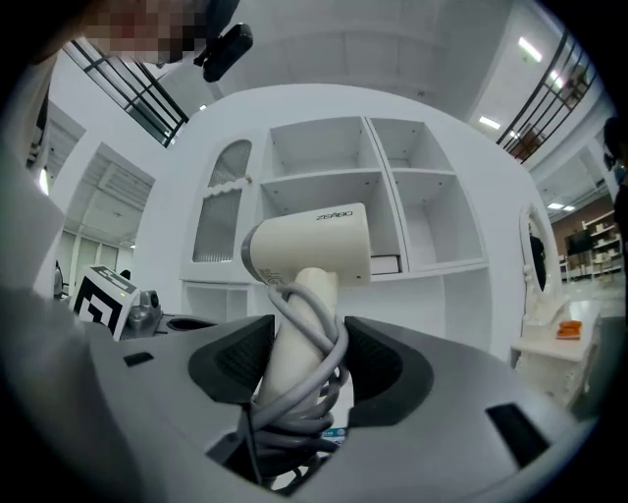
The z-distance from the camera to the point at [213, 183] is 481 millimetres.
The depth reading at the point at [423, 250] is 528 millimetres.
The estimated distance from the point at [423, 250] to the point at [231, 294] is 865 millimetres.
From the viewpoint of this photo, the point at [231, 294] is 622 millimetres away.
